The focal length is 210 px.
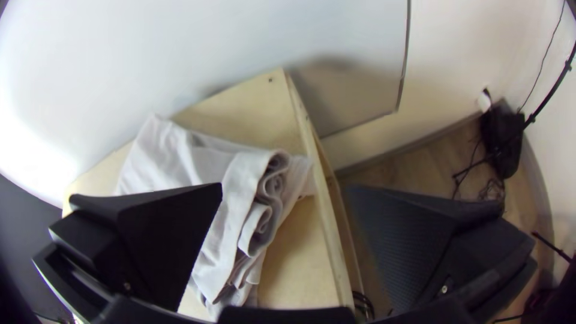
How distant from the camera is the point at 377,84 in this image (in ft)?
1.46

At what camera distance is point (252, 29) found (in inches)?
11.15

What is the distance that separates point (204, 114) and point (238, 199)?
202 millimetres

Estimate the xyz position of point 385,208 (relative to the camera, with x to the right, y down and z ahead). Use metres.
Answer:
(0.040, 0.029, 0.074)

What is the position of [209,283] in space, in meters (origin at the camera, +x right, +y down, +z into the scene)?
(-0.073, 0.137, 0.146)

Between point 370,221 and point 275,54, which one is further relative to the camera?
point 275,54

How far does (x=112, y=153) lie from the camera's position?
1.306ft

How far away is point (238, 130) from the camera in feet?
0.89

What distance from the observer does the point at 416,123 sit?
66.0 centimetres

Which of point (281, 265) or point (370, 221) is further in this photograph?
point (281, 265)

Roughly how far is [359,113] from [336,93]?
0.12 metres

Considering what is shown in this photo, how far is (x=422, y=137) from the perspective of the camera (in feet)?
2.58

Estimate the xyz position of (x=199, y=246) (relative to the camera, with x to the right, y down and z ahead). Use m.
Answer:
(-0.039, 0.049, 0.077)

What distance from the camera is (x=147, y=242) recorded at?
0.157 feet

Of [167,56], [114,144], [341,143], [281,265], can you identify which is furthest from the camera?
[341,143]

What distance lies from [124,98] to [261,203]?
0.36m

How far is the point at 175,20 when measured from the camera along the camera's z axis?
0.760 feet

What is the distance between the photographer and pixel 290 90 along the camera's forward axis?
27.7 centimetres

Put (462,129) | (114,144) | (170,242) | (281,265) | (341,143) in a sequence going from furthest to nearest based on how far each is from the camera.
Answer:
(462,129)
(341,143)
(114,144)
(281,265)
(170,242)

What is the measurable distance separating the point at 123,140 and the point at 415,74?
0.77 meters

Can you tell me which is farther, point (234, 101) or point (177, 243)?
point (234, 101)

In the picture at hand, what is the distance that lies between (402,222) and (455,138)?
1165mm

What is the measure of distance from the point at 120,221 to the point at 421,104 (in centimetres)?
71.2
